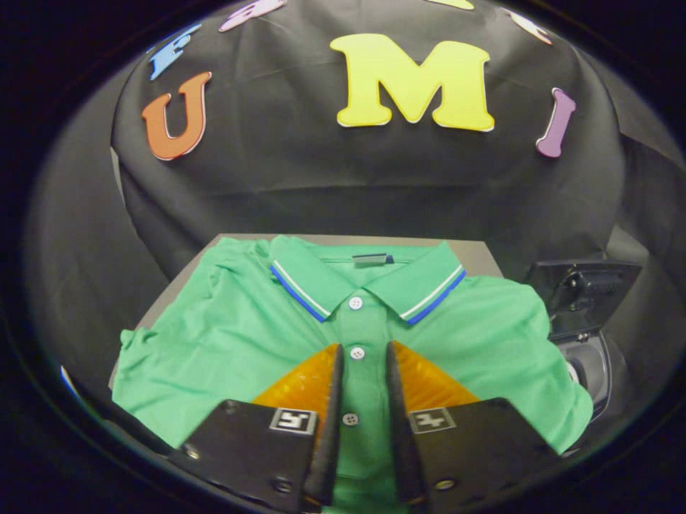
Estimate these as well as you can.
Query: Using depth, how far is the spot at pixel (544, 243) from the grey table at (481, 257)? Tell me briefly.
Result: It comes to 27.7 inches.
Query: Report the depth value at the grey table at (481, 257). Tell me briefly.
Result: Maybe 8.9 inches.
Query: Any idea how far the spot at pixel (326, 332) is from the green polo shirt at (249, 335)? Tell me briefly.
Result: 2.2 inches or so.
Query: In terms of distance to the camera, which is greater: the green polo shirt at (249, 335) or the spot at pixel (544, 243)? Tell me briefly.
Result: That's the spot at pixel (544, 243).
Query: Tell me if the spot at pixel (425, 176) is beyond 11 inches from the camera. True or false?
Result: True
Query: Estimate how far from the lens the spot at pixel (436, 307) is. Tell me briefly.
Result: Its depth is about 6.0 inches.
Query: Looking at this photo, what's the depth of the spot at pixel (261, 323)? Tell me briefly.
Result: Roughly 6.1 inches.
